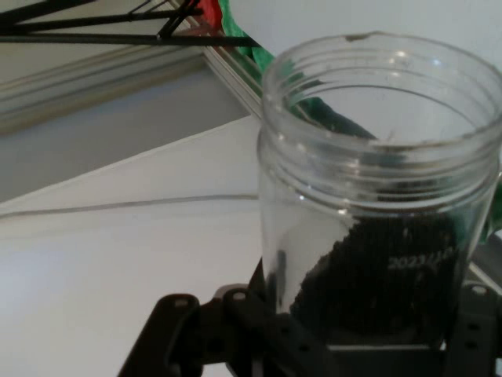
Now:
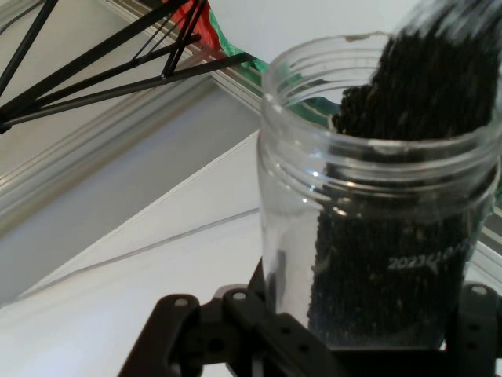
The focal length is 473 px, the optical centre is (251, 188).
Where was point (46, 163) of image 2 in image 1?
[9, 94]
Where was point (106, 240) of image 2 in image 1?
[54, 189]
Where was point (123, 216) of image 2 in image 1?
[78, 169]
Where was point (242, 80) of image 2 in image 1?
[236, 66]
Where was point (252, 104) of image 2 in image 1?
[240, 93]
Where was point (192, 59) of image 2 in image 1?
[189, 31]
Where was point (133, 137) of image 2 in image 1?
[108, 92]
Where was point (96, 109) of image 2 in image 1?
[77, 54]
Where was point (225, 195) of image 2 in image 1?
[191, 175]
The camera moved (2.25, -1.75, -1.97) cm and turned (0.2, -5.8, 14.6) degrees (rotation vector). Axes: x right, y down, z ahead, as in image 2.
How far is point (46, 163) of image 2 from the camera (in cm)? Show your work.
Match in image 1: (9, 94)
Lens distortion: small
Without the rotation = (9, 94) rotated by (-0.2, 5.8, -14.6) degrees = (52, 155)
Shift in y = 155 − 163 = -8 px, too small to triangulate
Estimated depth ≈ 109.3 cm
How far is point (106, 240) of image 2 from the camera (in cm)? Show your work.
Match in image 1: (54, 189)
Lens distortion: small
Without the rotation = (54, 189) rotated by (-0.2, 5.8, -14.6) degrees = (114, 233)
Shift in x = 114 − 106 = 8 px, too small to triangulate
Estimated depth ≈ 90.0 cm
